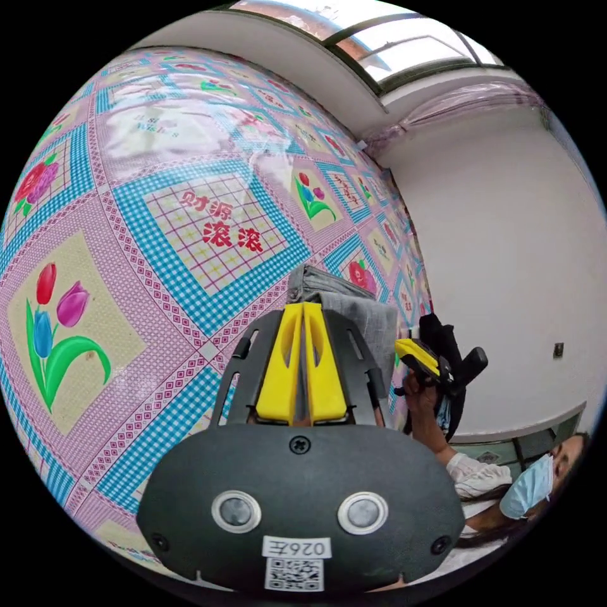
- Distance of the surface at [286, 385] from the lens in millimetres? Use a full sentence.
- The estimated depth of the surface at [286, 385] from the camera is 72 mm.
- Distance of the surface at [256, 263] from the lens in millimetres? Use a full sentence.
- The estimated depth of the surface at [256, 263] from the camera is 237 mm.
- Distance of the surface at [217, 335] from the lens in millimetres? Use a full sentence.
- The estimated depth of the surface at [217, 335] from the camera is 184 mm.
- Distance of the surface at [166, 324] from the lens in millimetres? Use a full sentence.
- The estimated depth of the surface at [166, 324] from the camera is 149 mm.
- Distance of the surface at [356, 404] from the lens in millimetres? Use a full sentence.
- The estimated depth of the surface at [356, 404] from the camera is 65 mm.
- Distance of the surface at [167, 361] from the lens in millimetres? Use a full sentence.
- The estimated depth of the surface at [167, 361] from the camera is 142 mm.
- How much distance separates the camera from the surface at [258, 441] in millimetres? Use a full sentence.
- The surface at [258, 441] appears at a camera distance of 46 mm.
- How far apart, point to point, are the surface at [217, 335] and the surface at [258, 441] in millimetres? Use a full sentence.
- The direct distance between the surface at [217, 335] and the surface at [258, 441] works out to 163 mm.
